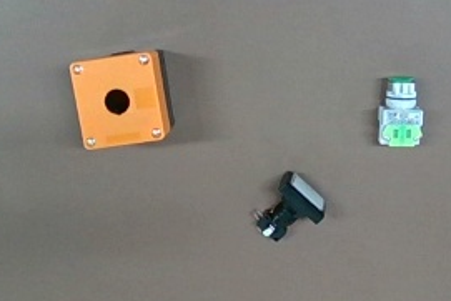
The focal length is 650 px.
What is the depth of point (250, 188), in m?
0.629
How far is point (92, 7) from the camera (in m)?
0.601
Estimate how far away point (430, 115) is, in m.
0.619
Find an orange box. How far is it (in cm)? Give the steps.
Pixel: (120, 88)
Edge pixels: (77, 106), (167, 93)
Size in pixels = sqrt((167 - 77)^2 + (106 - 93)^2) = 91 px
True size ≈ 7.8 cm
Distance = focal length * true size / size in pixels = 650 * 7.8 / 91 = 55.7 cm
